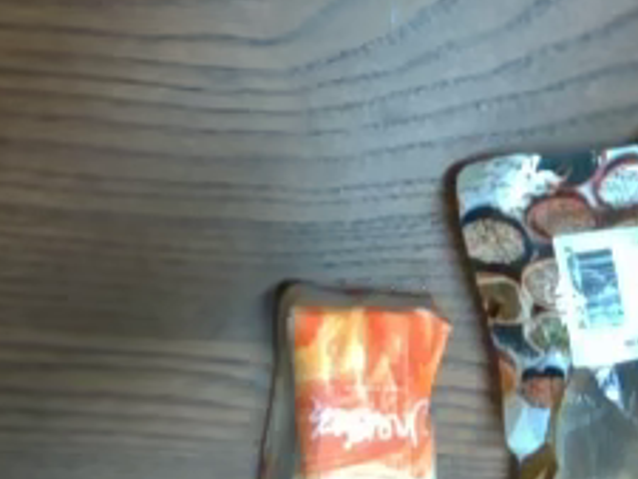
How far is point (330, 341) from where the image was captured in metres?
0.28

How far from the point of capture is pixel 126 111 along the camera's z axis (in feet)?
0.94

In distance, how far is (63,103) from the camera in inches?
11.14

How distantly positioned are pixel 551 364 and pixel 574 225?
0.140ft

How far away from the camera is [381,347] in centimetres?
27.7

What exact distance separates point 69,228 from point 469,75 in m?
0.14

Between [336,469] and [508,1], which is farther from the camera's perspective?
[508,1]

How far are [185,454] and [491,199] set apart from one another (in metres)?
0.13

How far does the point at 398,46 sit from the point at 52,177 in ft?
0.38

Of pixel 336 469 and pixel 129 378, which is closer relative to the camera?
pixel 336 469

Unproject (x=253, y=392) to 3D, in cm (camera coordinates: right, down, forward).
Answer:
(-2.2, 5.1, 30.4)

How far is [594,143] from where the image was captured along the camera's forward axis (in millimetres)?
307

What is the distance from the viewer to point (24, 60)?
28.0 centimetres

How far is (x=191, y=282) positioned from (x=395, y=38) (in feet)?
0.33

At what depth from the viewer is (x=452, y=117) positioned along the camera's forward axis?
11.81 inches

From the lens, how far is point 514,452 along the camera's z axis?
30.6cm

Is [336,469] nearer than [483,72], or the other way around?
[336,469]

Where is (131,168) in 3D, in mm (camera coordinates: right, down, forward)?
(-60, -22, 289)

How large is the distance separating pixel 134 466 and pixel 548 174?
16.3cm

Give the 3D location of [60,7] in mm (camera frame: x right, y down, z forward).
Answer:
(-80, -72, 279)

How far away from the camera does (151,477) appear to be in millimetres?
303
